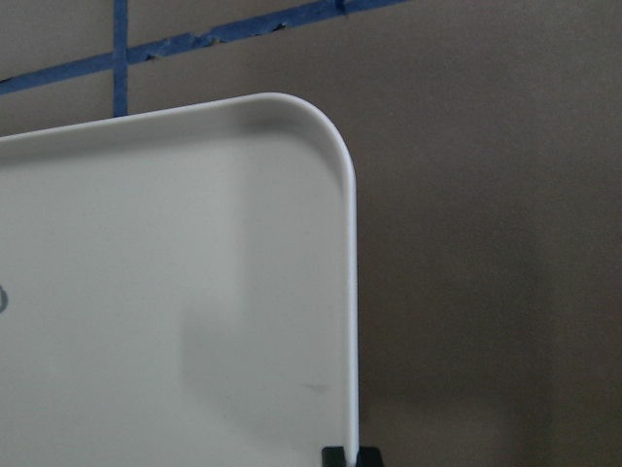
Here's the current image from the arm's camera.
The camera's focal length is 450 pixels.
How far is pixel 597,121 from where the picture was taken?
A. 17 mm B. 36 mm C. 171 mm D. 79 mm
C
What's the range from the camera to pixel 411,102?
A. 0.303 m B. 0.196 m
B
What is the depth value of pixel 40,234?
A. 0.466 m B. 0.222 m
B
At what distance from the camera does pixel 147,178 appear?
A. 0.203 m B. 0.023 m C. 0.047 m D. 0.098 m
A
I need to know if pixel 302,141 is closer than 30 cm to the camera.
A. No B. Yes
B
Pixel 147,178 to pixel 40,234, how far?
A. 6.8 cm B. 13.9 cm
A
